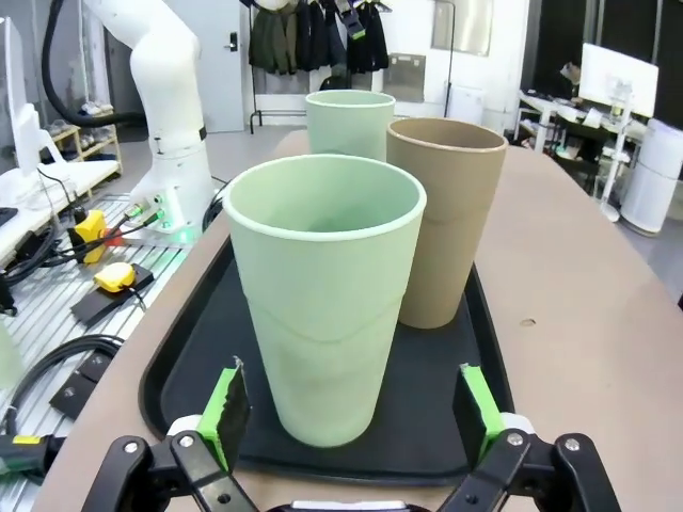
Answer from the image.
Find the depth of pixel (x=407, y=464). [millimetres] Tell me briefly.
Depth: 219 mm.
how far is it pixel (x=258, y=91) to pixel (x=574, y=340)
[millimetres] Tell me briefly.
Best guess: 4093 mm.
Depth estimate for pixel (x=646, y=367), please. [millimetres] Answer in a sentence.
It's 274 mm away.
Pixel (x=282, y=101) — depth? [millimetres] Tell me briefly.
About 3794 mm.
how far away is pixel (x=538, y=81) from pixel (x=187, y=317)
[millimetres] Tell me briefly.
Best guess: 4429 mm.
